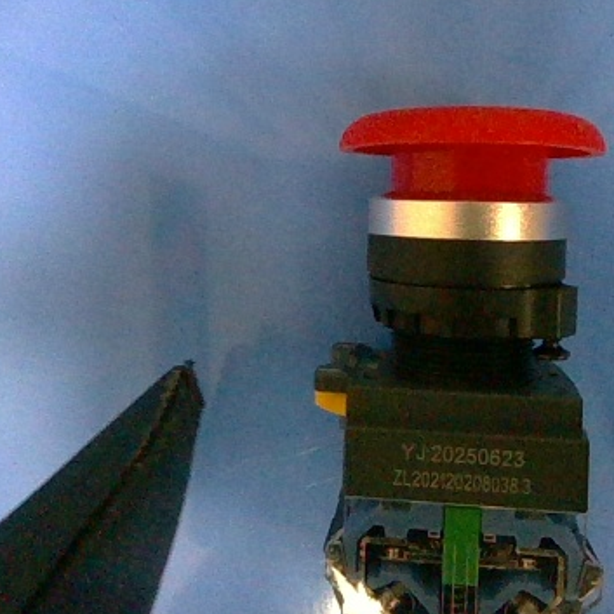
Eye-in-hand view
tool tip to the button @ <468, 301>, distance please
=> 1.7cm
